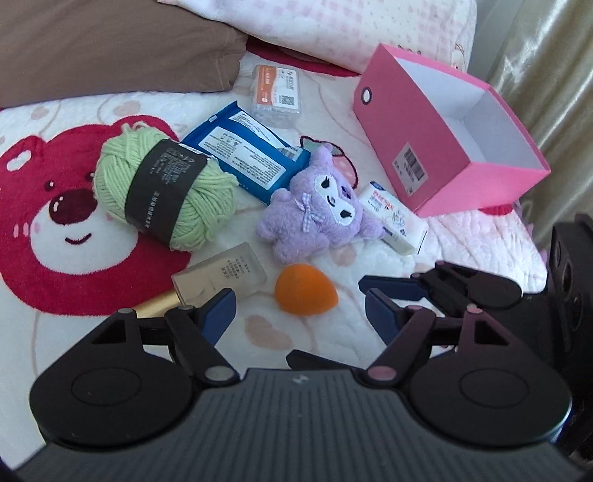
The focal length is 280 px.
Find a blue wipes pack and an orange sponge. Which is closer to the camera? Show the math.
Blue wipes pack: pixel (244, 156), depth ≈ 25.1 cm
Orange sponge: pixel (305, 289), depth ≈ 20.2 cm
Comparison: 20.2 < 25.1
Closer: orange sponge
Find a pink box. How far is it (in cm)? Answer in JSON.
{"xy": [444, 148], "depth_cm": 23.2}
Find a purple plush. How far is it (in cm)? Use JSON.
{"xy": [318, 211], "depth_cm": 22.9}
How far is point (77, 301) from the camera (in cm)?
16.1
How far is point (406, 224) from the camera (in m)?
0.27
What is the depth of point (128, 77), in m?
0.25
